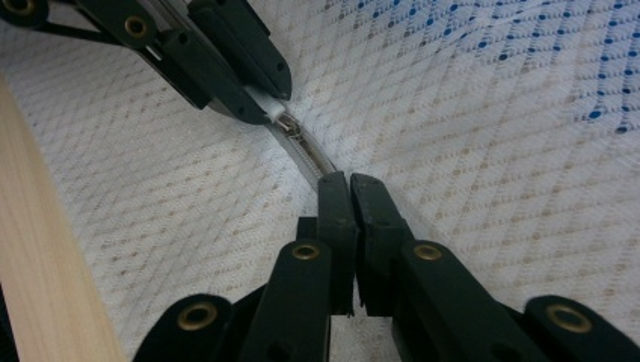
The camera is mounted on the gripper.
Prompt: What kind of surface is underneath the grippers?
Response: A white textured fabric with some blue patterning lies over a light wood-coloured surface.

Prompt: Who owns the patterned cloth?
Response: The photo can't tell.

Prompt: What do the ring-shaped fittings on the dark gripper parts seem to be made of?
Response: They look like brass or a similar gold-coloured metal.

Prompt: For this image, determine the depth of the surface at (369,58). Answer in centimeters. Roughly is fine.
Response: roughly 12 centimetres

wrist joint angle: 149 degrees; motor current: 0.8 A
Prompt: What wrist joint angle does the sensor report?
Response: 149 degrees

Prompt: From this vantage point, how far off is the surface at (322,207), in centimeters? Roughly is fine.
Response: roughly 8 centimetres

Prompt: Estimate depth: the surface at (507,275). Answer in centimeters. Roughly is fine.
Response: roughly 10 centimetres

Prompt: depth check: the surface at (325,263) beyond the zipper tape at (305,159)?
Response: no

